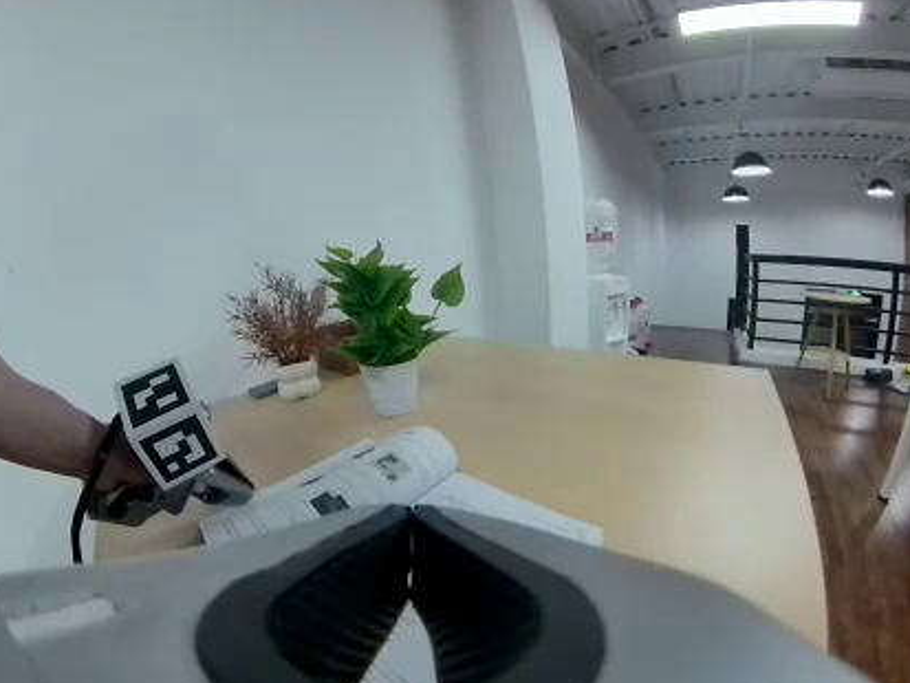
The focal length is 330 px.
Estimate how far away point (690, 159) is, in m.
3.75
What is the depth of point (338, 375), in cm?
83.3
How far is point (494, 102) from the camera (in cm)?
128.5
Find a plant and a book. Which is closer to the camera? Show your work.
Plant: at (373, 291), depth ≈ 50.1 cm
Book: at (413, 468), depth ≈ 33.5 cm
Depths: 33.5 < 50.1
Answer: book
